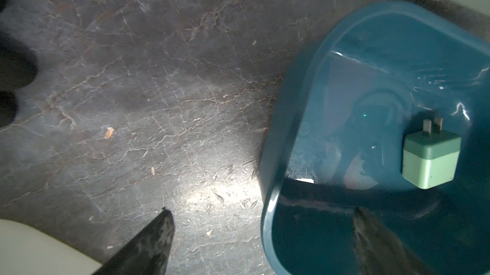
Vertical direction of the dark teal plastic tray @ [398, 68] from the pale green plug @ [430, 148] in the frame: up
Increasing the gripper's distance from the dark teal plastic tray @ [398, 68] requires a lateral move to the left.
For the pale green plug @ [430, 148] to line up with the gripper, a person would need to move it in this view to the left.
